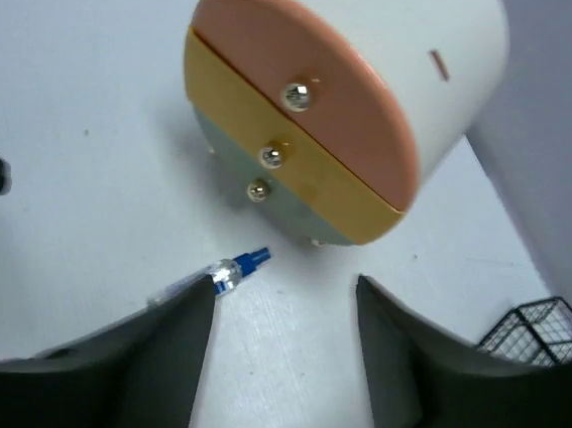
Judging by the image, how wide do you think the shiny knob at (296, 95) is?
0.020 m
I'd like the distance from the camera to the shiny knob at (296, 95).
0.260 m
